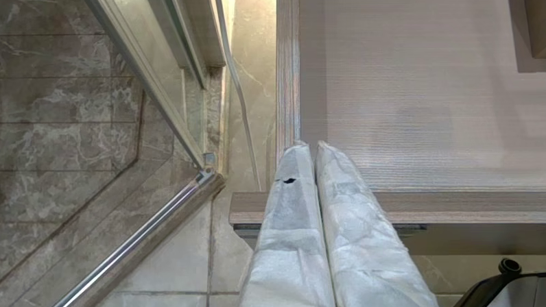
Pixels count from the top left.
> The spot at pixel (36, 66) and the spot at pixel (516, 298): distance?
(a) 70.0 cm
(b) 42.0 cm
(a)
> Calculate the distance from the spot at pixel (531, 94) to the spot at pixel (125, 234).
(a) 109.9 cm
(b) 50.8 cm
(b)
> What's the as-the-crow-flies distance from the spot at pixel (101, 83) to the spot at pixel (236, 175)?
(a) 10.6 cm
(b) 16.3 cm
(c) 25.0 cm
(c)
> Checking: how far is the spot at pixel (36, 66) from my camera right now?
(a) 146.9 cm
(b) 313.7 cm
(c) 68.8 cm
(c)
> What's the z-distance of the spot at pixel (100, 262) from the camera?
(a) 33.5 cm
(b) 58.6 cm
(b)
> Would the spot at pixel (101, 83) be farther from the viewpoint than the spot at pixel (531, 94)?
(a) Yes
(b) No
(a)
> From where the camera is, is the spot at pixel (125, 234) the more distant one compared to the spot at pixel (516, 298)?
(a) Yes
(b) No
(a)
